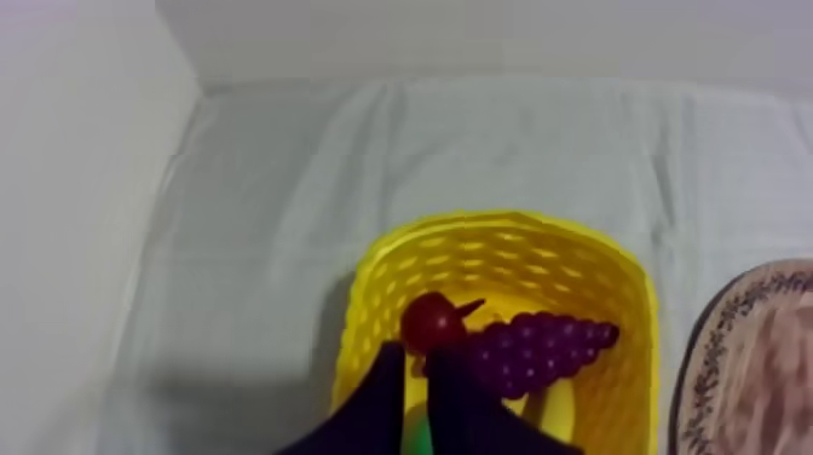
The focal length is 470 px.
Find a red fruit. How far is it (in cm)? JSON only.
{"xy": [433, 327], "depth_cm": 32.5}
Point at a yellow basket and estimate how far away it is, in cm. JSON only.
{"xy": [523, 259], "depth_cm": 32.7}
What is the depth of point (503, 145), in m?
0.45
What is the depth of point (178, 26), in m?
0.44
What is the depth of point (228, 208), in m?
0.44
